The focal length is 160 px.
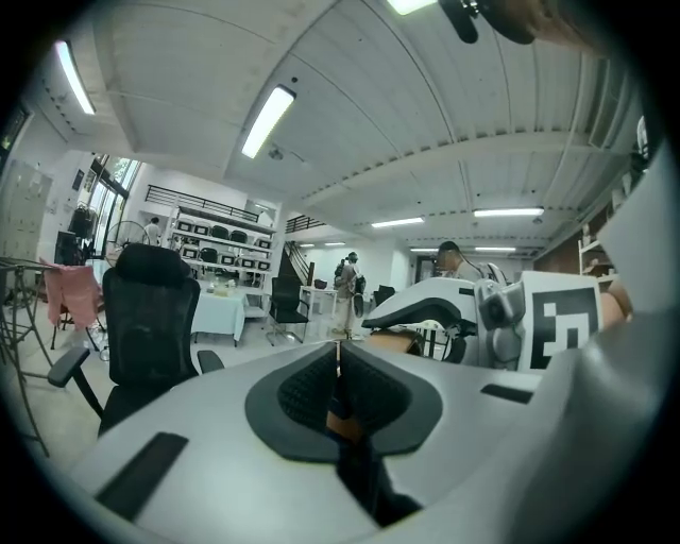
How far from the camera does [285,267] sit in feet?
20.451

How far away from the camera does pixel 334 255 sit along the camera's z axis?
19.462 feet

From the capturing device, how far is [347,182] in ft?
8.654

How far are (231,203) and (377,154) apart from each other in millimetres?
7711

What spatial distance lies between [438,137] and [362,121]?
0.903m

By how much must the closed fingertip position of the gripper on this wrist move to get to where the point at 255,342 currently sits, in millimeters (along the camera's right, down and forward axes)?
(-1197, 1054, 1933)

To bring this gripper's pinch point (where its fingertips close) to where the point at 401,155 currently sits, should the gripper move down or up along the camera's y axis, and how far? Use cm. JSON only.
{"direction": "up", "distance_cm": 157.9}

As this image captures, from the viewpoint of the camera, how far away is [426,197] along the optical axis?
8.838ft

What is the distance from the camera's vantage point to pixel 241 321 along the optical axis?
174.0 cm

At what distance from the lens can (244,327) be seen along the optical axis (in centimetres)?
242.5

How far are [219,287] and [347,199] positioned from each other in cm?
293.1

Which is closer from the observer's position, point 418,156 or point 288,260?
point 418,156

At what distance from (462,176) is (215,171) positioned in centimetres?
427.6

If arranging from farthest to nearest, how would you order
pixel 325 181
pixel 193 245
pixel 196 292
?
pixel 325 181 > pixel 193 245 > pixel 196 292

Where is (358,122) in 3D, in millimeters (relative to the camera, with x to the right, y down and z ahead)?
(237, -1635, 1448)

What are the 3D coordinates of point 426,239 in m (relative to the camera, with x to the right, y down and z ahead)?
(3.046, -0.922, 5.043)

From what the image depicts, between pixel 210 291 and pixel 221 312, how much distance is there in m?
0.396

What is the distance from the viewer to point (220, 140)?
1651 millimetres

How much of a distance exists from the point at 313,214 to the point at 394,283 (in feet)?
10.655

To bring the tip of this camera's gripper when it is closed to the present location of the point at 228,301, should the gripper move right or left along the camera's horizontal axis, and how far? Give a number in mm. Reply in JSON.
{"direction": "left", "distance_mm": 1310}

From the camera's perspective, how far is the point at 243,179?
2.784 meters

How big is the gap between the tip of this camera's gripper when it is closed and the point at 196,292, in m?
0.940

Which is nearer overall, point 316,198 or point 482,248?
point 316,198

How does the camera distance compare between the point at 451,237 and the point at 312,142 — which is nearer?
the point at 312,142

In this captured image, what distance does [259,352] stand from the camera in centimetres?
183.4

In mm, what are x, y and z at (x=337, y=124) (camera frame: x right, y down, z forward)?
(-4, -1666, 1517)

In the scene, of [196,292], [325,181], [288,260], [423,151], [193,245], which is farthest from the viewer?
[288,260]
